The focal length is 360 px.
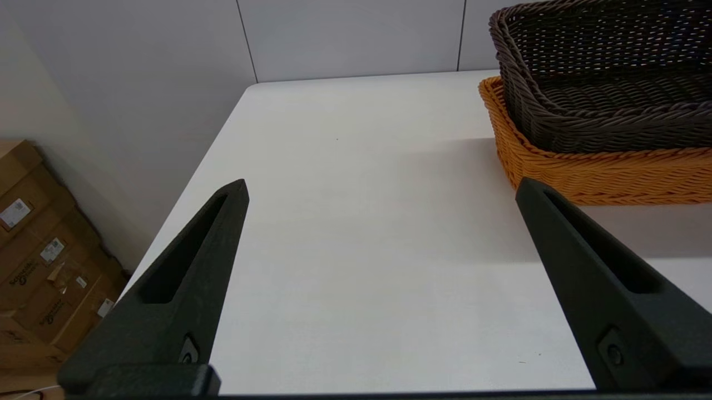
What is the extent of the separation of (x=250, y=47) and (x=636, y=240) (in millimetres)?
675

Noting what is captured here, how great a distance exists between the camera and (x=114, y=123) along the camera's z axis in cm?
81.4

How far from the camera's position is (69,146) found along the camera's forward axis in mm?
871

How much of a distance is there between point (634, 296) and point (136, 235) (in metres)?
1.268

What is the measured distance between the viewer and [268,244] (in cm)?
38.4

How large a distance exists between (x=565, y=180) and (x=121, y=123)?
0.895 metres

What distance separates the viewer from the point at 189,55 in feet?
2.280

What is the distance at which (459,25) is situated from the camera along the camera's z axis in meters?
0.644

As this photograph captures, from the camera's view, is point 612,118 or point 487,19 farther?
point 487,19

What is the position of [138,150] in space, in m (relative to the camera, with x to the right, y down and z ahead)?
(-0.542, -0.132, 0.864)

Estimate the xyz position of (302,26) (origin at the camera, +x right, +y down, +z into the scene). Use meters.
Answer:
(-0.108, -0.326, 0.650)

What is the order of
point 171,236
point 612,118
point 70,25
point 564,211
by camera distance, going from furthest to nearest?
1. point 70,25
2. point 171,236
3. point 612,118
4. point 564,211

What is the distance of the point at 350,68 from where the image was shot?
702 millimetres

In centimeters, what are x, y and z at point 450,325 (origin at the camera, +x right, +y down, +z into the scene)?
(7.4, 10.2, 30.1)

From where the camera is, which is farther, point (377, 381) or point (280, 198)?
point (280, 198)

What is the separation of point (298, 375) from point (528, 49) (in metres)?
0.467

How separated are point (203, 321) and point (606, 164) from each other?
14.42 inches

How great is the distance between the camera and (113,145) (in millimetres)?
858

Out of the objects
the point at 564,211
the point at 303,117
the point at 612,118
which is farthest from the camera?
the point at 303,117

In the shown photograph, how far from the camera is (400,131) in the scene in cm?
54.3

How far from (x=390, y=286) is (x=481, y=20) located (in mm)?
543

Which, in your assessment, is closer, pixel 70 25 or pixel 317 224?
pixel 317 224

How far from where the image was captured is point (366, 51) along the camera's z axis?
679 mm
